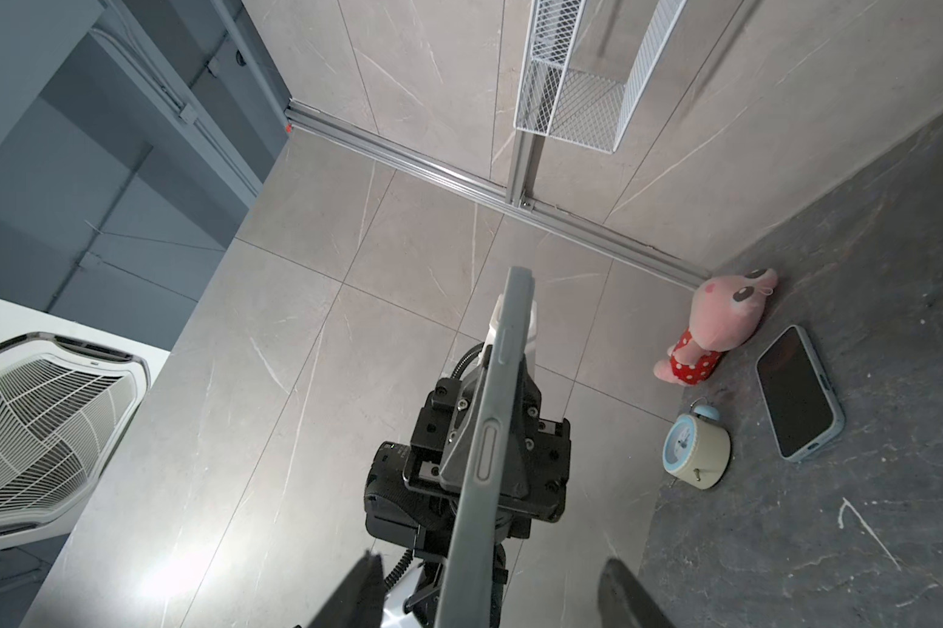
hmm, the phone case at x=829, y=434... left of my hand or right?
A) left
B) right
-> B
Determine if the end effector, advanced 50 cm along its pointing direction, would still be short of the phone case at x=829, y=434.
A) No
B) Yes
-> A
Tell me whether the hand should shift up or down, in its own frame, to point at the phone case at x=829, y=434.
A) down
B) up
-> A
